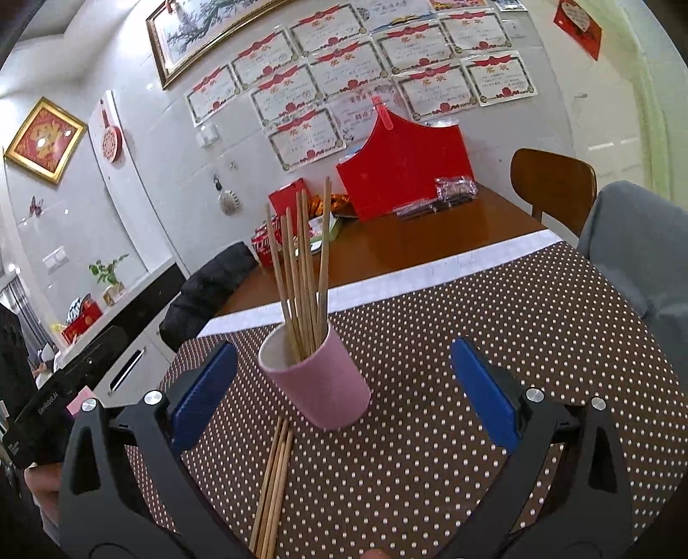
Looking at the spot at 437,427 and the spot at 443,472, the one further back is the spot at 437,427.
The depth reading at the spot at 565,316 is 23.1 cm.
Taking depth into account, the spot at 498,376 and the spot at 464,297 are 30.3 cm apart.
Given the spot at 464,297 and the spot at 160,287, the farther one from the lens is the spot at 160,287.
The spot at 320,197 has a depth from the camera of 103.9 cm.
